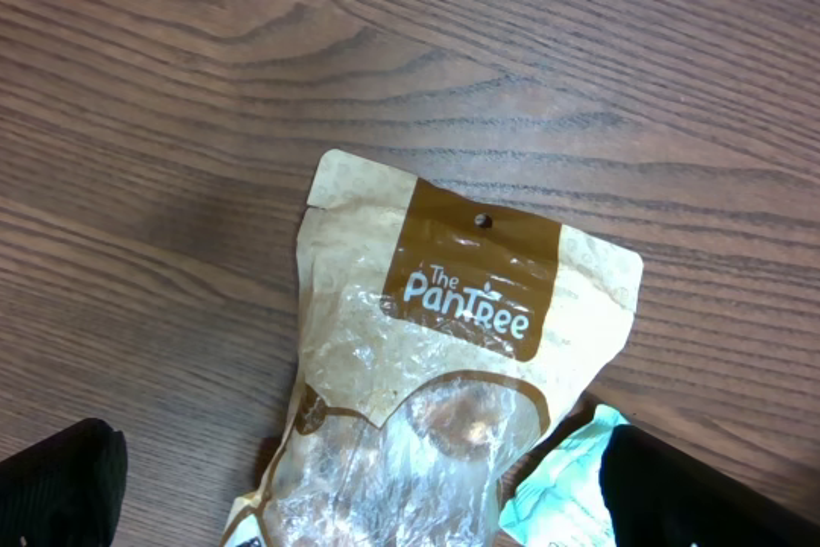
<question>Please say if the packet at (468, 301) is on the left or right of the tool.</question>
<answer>Going by the photo, right.</answer>
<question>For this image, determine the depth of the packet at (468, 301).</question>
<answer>Looks like 20.6 cm.</answer>
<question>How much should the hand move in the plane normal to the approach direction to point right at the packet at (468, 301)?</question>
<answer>The gripper should go 4.8 cm to the right and 2.8 cm down.</answer>
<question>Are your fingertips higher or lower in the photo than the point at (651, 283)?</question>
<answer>In the photo, the fingertips appear lower than the point at (651, 283).</answer>
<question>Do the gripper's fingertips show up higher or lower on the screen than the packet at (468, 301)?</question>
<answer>The gripper's fingertips are lower in the camera image.</answer>
